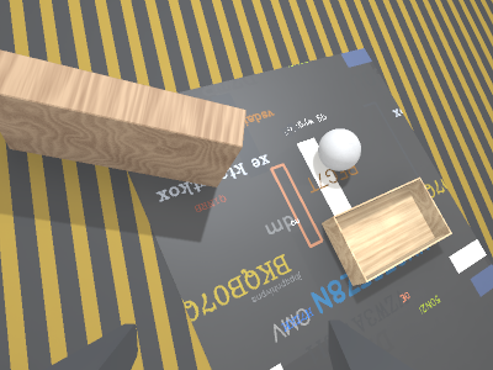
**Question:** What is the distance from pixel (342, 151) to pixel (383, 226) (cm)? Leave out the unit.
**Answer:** 10

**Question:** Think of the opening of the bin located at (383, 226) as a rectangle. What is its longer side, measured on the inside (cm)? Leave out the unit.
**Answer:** 12

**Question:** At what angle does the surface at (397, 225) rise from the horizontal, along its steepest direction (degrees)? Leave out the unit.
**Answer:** 0

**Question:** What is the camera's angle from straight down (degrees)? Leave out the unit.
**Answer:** 27

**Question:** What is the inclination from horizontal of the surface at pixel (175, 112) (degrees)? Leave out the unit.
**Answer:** 0

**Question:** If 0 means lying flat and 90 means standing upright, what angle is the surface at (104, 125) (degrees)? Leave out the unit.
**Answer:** 90

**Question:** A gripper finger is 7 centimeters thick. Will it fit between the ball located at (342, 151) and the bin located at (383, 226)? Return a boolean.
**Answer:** False

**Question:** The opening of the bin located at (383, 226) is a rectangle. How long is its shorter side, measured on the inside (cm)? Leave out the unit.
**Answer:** 6

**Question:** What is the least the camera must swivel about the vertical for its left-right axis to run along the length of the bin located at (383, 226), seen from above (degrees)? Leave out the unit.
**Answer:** 26

